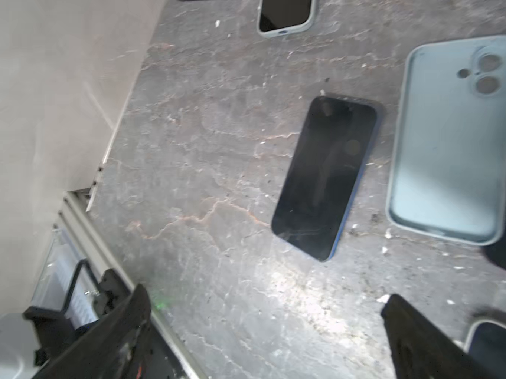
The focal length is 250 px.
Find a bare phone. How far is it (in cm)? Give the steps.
Location: (327, 178)
Endpoints: (299, 249), (350, 97)
Apparent size = sqrt((350 - 299)^2 + (249 - 97)^2) = 160 px
True size ≈ 15.0 cm
Depth = focal length * true size / apparent size = 250 * 15.0 / 160 = 23.4 cm
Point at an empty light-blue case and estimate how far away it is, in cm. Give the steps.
Location: (450, 140)
Endpoints: (442, 238), (464, 39)
Apparent size = sqrt((464 - 442)^2 + (238 - 39)^2) = 200 px
True size ≈ 15.8 cm
Depth = focal length * true size / apparent size = 250 * 15.8 / 200 = 19.8 cm
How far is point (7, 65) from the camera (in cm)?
38.4
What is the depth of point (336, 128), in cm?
24.8
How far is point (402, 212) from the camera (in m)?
0.217
